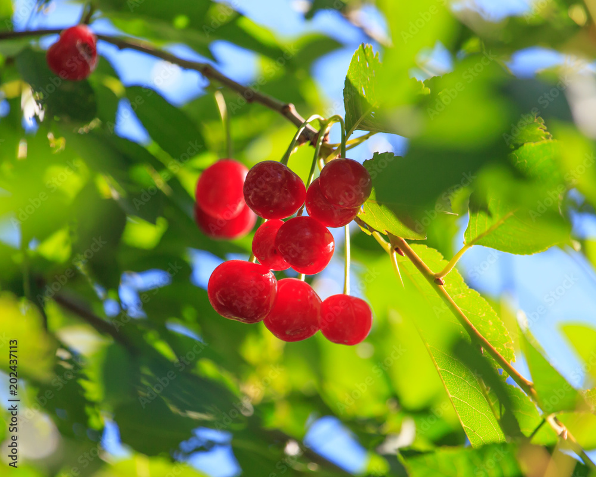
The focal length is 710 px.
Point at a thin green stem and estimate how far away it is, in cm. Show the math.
Location: (463, 317)
Edges: (391, 235), (536, 400)
Size in pixels = sqrt((536 - 391)^2 + (400 - 235)^2) = 220 px
Physical size: about 6.2 cm
Distance from the camera = focal length * physical size / size in pixels = 710 * 6.2 / 220 = 20.0 cm
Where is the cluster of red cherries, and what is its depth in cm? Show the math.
Location: (282, 245)
Edges: (255, 165), (334, 342)
Size in pixels = sqrt((334 - 255)^2 + (342 - 165)^2) = 194 px
Physical size: about 5.7 cm
Distance from the camera = focal length * physical size / size in pixels = 710 * 5.7 / 194 = 20.9 cm
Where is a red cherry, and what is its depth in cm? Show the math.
Location: (242, 291)
Edges: (207, 284), (275, 297)
Size in pixels = sqrt((275 - 207)^2 + (297 - 284)^2) = 69 px
Physical size: about 2.0 cm
Distance from the camera = focal length * physical size / size in pixels = 710 * 2.0 / 69 = 20.6 cm
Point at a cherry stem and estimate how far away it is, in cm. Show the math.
Location: (315, 158)
Edges: (298, 216), (326, 121)
Size in pixels = sqrt((326 - 298)^2 + (216 - 121)^2) = 99 px
Physical size: about 2.8 cm
Distance from the camera = focal length * physical size / size in pixels = 710 * 2.8 / 99 = 20.1 cm
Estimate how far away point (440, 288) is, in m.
0.203
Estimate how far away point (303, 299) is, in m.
0.216
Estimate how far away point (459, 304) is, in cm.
20.6
